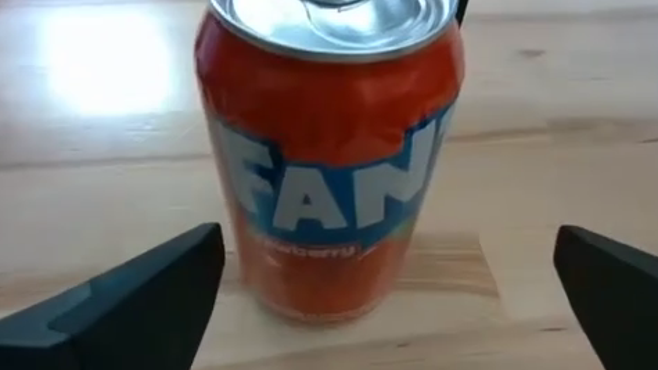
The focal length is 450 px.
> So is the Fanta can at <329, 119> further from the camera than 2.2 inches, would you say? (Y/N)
Y
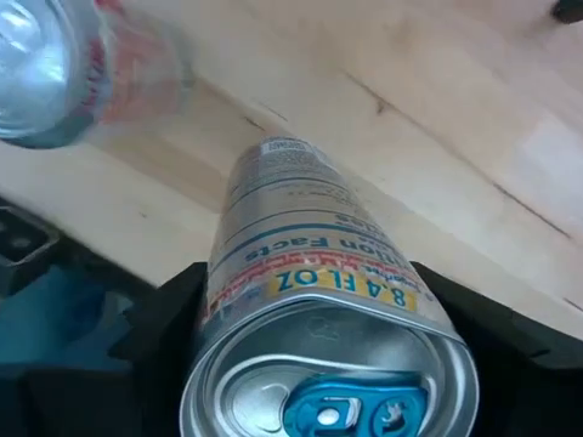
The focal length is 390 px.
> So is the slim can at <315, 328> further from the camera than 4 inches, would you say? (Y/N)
N
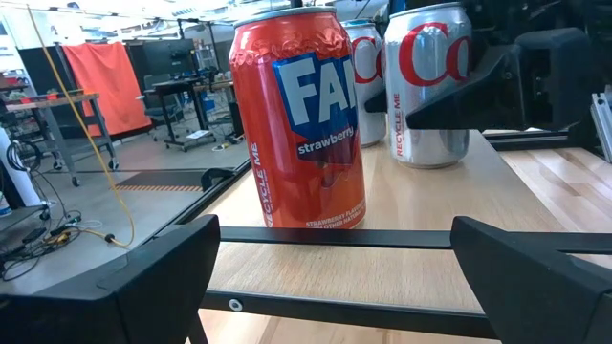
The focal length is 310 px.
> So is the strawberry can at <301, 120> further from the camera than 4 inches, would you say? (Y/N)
Y
